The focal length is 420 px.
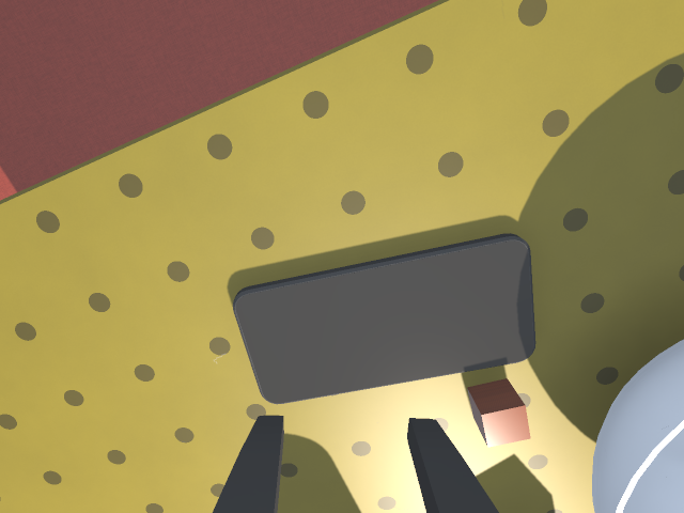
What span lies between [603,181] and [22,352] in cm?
33.7

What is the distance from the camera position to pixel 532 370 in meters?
0.262

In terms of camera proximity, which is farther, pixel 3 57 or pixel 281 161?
pixel 3 57

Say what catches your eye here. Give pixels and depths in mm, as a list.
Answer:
- phone (390, 320): 236 mm
- cube (499, 413): 241 mm

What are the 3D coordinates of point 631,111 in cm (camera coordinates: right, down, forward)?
(13.6, -6.9, 21.3)

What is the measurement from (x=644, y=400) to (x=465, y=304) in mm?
88

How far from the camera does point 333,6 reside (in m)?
0.832

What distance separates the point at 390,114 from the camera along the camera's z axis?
206mm

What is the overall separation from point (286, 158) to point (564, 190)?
0.141 m

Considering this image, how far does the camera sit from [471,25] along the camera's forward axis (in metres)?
0.195

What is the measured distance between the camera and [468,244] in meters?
0.225

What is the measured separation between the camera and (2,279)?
0.224 m

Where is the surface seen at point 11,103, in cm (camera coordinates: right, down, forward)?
(-71.1, -33.0, 85.1)

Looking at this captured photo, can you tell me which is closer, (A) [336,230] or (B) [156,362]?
(A) [336,230]

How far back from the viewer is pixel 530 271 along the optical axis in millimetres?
231

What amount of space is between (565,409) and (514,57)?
208 mm

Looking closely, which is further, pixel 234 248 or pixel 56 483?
pixel 56 483

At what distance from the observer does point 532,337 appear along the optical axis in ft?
0.800
